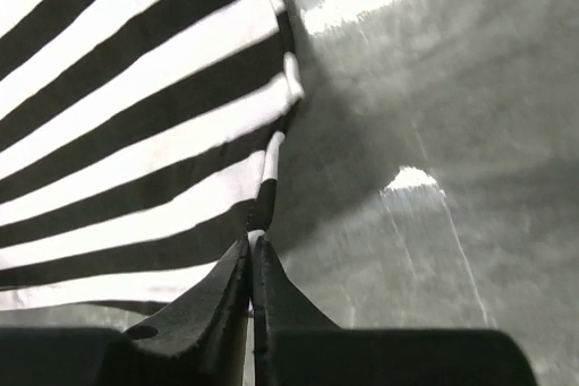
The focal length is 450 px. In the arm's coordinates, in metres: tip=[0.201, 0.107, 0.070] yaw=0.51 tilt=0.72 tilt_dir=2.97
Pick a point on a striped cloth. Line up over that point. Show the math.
Striped cloth: pixel (102, 71)
Where the gripper would land: (337, 186)
Gap right in the image ~ -0.142 m
Gap up in the image ~ 0.036 m
Image right, in the arm's axes = (cos(yaw), sin(yaw)) = (cos(0.51), sin(0.51)) = (0.873, 0.488)
Image up, in the arm's axes = (-sin(yaw), cos(yaw)) = (-0.488, 0.873)
Move = gap right * image right + gap up * image up = -0.142 * (0.873, 0.488) + 0.036 * (-0.488, 0.873) = (-0.142, -0.038) m
New position = tip + move = (0.201, 0.107) + (-0.142, -0.038) = (0.059, 0.069) m
Length of the move = sqrt((-0.142)**2 + (-0.038)**2) = 0.147 m
Already lined up (within 0.02 m)? 0.147 >= 0.02, so no
